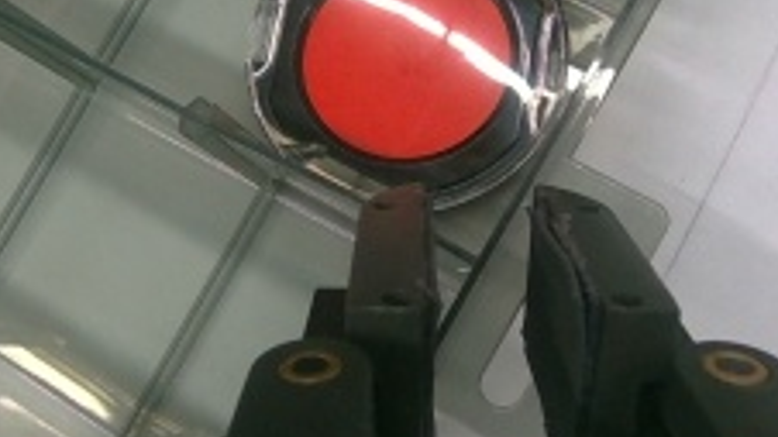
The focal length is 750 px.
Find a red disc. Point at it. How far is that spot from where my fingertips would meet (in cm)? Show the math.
Where the fingertips would meet: pixel (477, 291), depth ≈ 11.2 cm
Red disc: pixel (407, 53), depth ≈ 13.8 cm
Ahead = object depth − fingertip depth = 13.8 − 11.2 = 2.6 cm
Right of the fingertips ≈ -1.1 cm
Down from the fingertips ≈ -4.2 cm
Distance = √(ahead² + right² + down²) = √(2.6² + (-1.1)² + (-4.2)²) = 5.1 cm
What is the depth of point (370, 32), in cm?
14.0
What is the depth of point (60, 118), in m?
0.161
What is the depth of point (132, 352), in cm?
14.9
